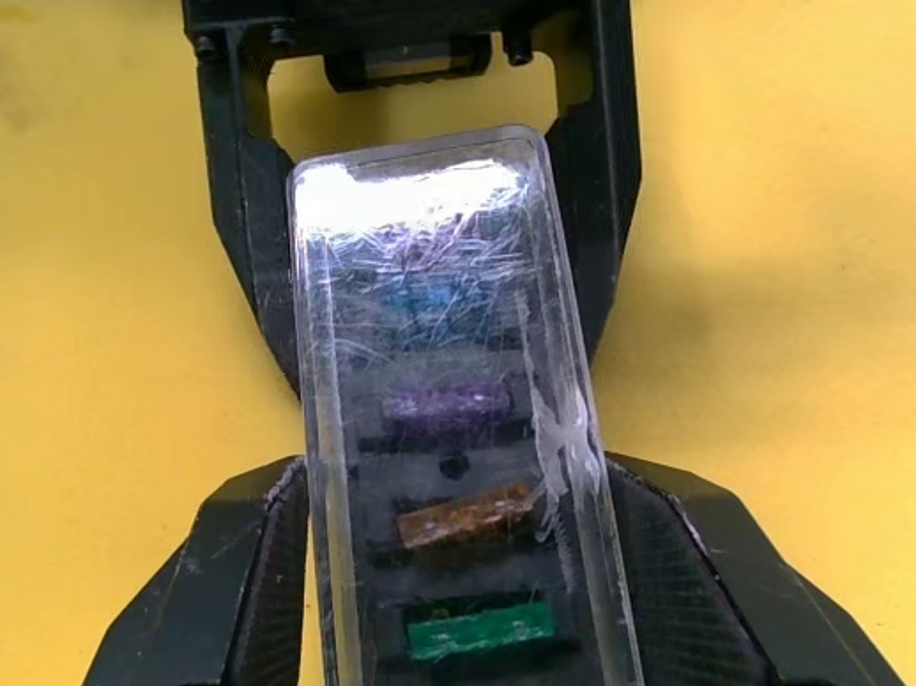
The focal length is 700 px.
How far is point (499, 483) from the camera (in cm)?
9.7
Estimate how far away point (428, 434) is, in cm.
10.0
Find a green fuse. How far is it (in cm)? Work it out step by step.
Pixel: (508, 626)
Edge pixels: (411, 643), (552, 620)
Size in the image = √((552 − 411)² + (643 − 620)²) = 143 px
True size ≈ 1.8 cm
Distance = focal length × true size ÷ size in the image = 700 × 1.8 ÷ 143 = 8.8 cm
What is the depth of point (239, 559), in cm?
7.0
